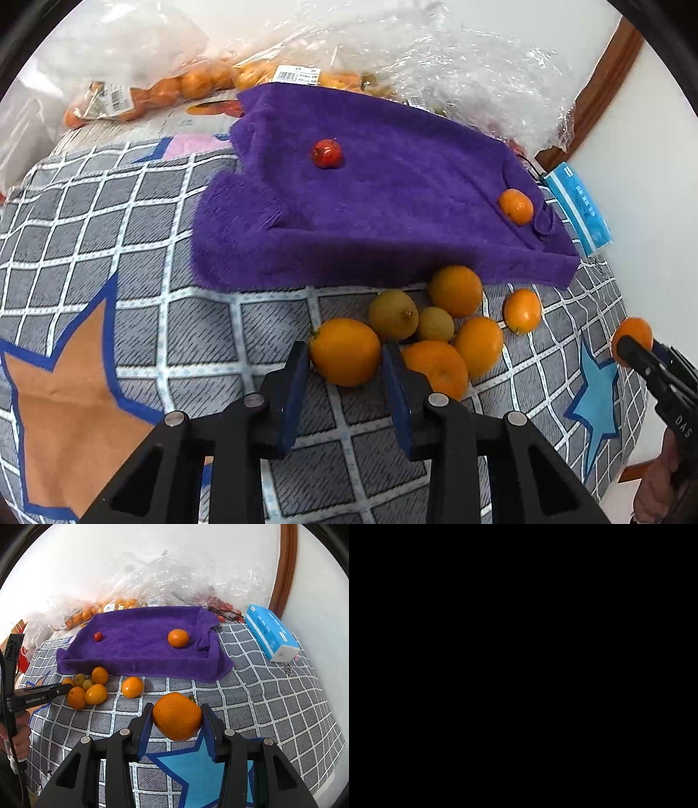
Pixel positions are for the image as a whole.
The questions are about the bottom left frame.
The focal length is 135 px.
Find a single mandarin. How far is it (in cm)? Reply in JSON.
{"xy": [178, 638], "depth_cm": 25.3}
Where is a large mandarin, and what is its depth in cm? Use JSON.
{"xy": [177, 716], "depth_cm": 9.2}
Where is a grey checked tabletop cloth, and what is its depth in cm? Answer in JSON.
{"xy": [273, 698], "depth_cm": 18.6}
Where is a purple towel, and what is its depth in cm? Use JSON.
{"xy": [142, 652], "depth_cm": 26.3}
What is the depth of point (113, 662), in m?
0.211
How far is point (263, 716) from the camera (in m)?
0.169
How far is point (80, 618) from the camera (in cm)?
38.1
